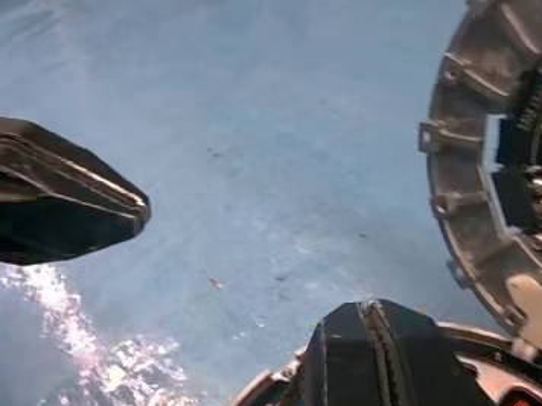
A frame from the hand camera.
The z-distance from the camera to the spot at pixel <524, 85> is 12.7 cm.
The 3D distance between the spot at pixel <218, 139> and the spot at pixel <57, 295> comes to 11.2 cm.
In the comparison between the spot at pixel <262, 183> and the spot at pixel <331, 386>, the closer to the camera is the spot at pixel <331, 386>.
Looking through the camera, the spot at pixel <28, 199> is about 12.1 cm away.
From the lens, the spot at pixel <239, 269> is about 22.7 cm away.
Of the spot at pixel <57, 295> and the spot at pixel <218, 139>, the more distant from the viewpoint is the spot at pixel <218, 139>.
